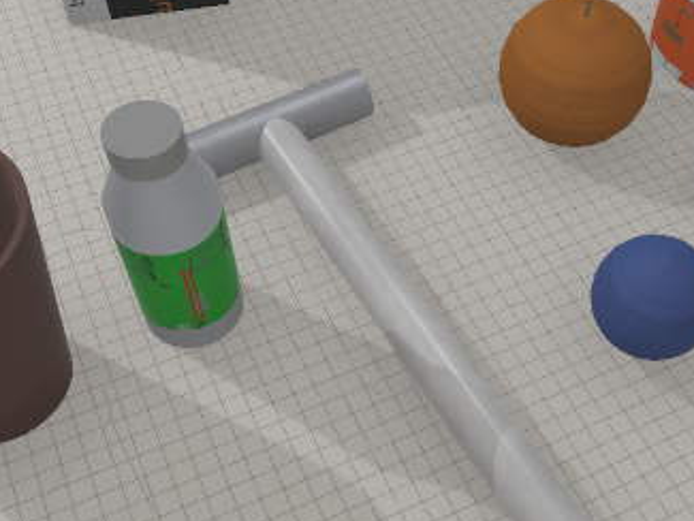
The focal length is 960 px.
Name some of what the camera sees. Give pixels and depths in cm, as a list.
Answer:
- hammer [419, 332]: 41.9 cm
- bottle [169, 227]: 38.1 cm

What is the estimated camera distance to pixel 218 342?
0.45m

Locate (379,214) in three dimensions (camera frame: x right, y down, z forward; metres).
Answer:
(0.017, -0.023, 0.491)

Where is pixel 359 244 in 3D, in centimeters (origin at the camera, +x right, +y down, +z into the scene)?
(0.6, -0.7, 44.8)

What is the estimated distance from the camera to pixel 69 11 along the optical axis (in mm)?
575

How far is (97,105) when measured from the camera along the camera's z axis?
0.54 meters

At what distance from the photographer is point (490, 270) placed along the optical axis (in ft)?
1.54

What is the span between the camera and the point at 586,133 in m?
0.48

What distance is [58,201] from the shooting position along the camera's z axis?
1.651 ft

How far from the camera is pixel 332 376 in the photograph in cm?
43.6

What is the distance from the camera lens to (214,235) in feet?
1.31
